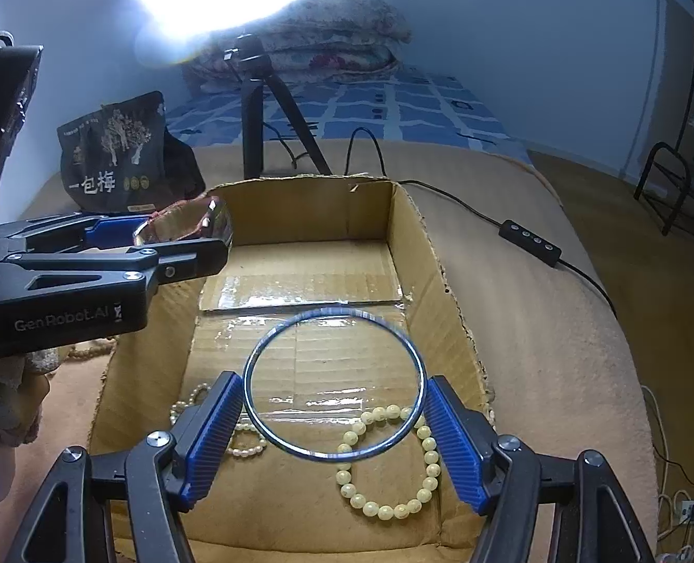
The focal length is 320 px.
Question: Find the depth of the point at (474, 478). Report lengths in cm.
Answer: Looks like 6.4 cm.

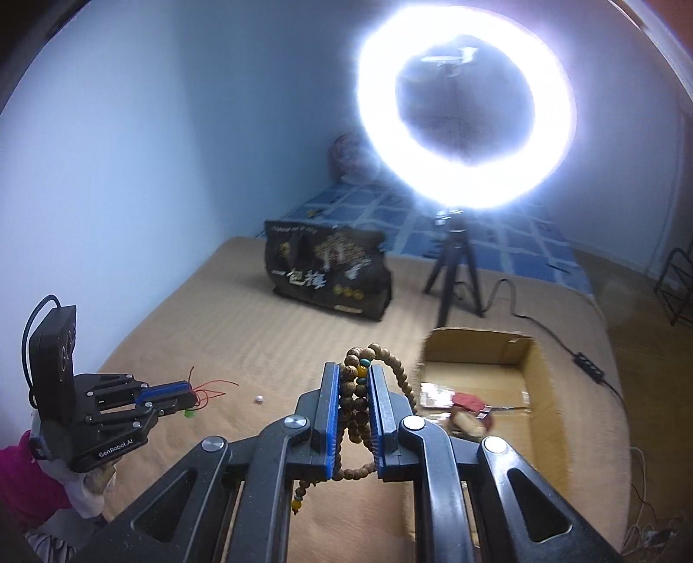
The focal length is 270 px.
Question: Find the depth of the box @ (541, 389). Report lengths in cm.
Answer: Looks like 26.6 cm.

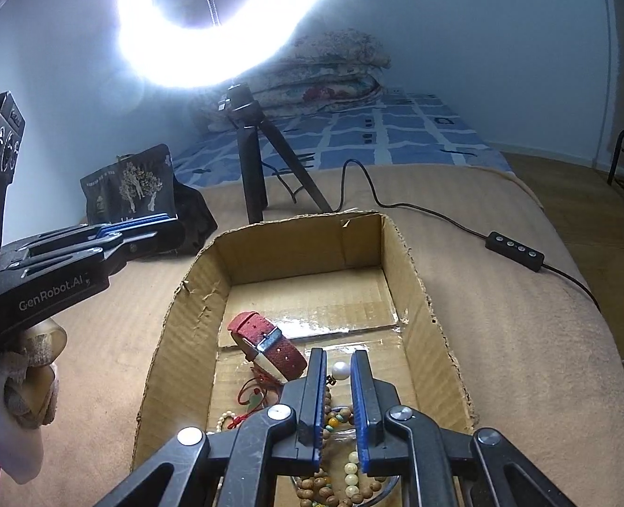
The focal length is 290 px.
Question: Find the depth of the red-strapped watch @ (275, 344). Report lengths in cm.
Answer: Looks like 16.9 cm.

